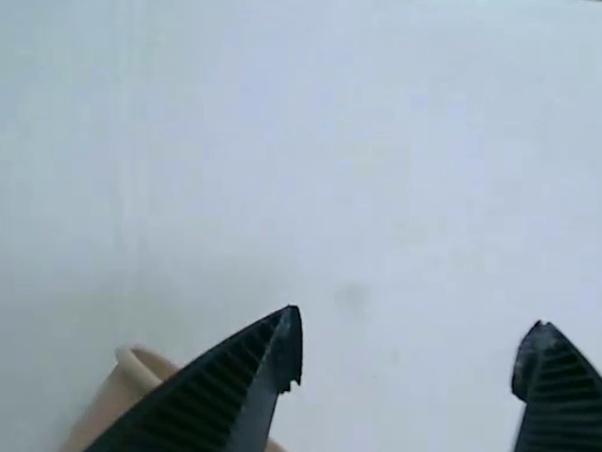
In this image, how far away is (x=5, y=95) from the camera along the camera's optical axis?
0.842 ft

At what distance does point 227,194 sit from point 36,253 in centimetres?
8.4

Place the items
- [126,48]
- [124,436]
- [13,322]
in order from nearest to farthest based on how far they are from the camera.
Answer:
[124,436]
[13,322]
[126,48]

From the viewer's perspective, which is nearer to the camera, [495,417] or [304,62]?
[495,417]

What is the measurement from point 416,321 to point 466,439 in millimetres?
53

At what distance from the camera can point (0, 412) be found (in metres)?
0.21

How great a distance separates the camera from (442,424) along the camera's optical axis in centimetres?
22.4

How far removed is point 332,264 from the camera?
24.2 cm

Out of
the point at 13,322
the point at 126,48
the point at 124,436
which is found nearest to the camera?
the point at 124,436

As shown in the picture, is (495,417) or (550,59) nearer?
(495,417)

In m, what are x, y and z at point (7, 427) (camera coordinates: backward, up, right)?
(-0.204, -0.077, -0.111)

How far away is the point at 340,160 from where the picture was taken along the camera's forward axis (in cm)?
26.5

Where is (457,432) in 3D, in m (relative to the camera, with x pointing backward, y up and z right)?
(-0.224, -0.087, 0.066)

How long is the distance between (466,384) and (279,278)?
0.09m

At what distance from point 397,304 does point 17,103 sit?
0.660 ft

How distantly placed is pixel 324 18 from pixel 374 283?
16.3 cm

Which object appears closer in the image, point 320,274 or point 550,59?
point 320,274

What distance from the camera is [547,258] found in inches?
10.12

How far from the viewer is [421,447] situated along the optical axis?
22.0 cm

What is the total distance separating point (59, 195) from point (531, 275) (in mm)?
220

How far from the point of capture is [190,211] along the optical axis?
0.24 meters

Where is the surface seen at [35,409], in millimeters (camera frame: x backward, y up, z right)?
(-208, -71, -102)

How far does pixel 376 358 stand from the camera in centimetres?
22.9
